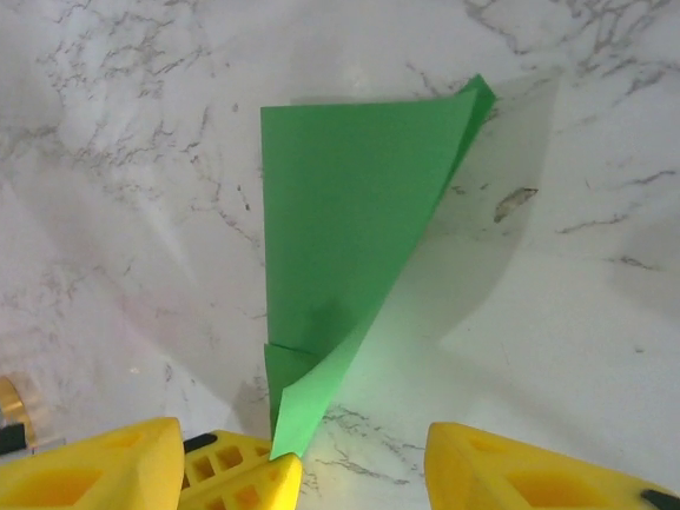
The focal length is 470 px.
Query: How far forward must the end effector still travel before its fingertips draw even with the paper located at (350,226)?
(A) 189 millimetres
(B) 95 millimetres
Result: B
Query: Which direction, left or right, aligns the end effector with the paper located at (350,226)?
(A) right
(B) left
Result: A
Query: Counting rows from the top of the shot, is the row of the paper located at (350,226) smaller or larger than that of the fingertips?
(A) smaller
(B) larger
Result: A
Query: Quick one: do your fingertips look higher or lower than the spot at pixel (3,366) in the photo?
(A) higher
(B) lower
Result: B
